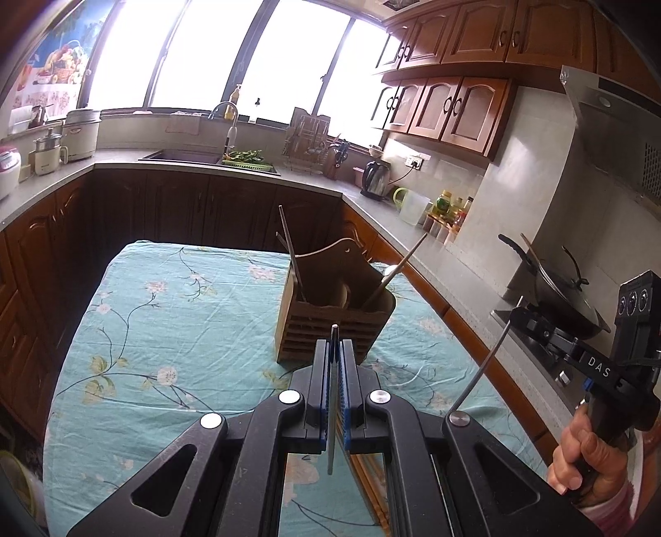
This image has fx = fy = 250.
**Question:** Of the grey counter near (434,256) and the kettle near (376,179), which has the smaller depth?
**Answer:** grey counter

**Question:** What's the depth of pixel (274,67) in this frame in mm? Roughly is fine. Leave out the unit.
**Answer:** 1306

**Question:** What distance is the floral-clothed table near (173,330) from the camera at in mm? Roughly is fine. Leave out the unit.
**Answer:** 363

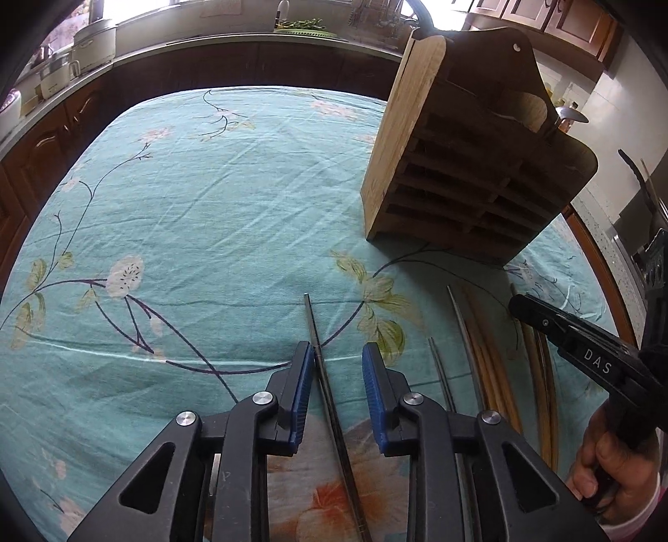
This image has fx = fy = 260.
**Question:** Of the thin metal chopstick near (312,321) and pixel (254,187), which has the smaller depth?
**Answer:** thin metal chopstick near (312,321)

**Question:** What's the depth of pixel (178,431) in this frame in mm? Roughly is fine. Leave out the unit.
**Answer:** 60

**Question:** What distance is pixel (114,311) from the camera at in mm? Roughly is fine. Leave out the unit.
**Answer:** 118

